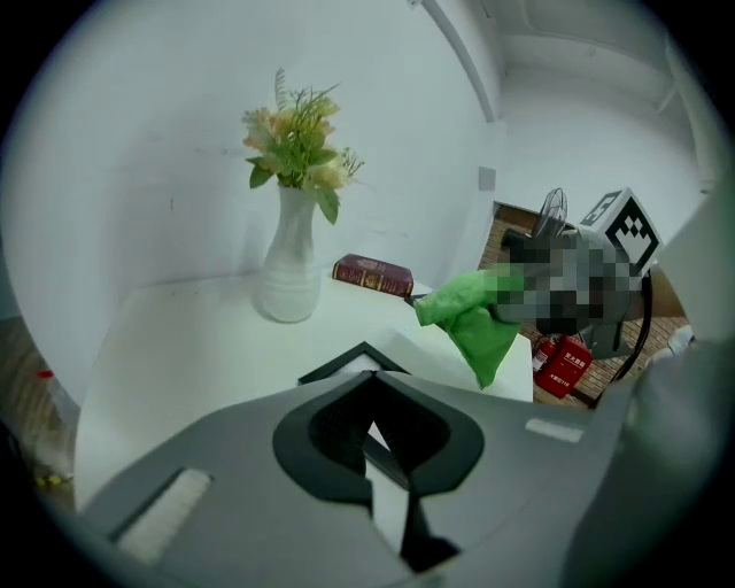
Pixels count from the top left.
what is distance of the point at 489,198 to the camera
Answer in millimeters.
That's 1307 mm.
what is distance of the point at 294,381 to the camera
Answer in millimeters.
That's 178 mm.
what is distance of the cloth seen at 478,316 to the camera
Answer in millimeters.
That's 160 mm.
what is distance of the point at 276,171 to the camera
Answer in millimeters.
That's 161 mm.
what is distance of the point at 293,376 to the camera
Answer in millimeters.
That's 185 mm.
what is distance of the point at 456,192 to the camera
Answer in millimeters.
That's 1008 mm.
